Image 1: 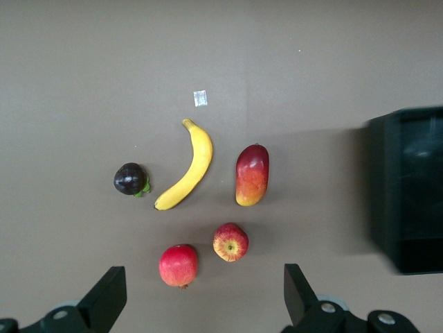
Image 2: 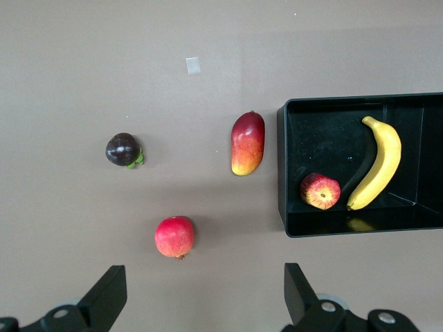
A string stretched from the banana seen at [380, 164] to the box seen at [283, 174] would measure 21.4 cm.
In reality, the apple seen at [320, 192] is 7.3 cm wide.
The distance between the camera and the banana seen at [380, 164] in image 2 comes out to 53.1 cm.
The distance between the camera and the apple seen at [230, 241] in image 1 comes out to 51.0 cm.
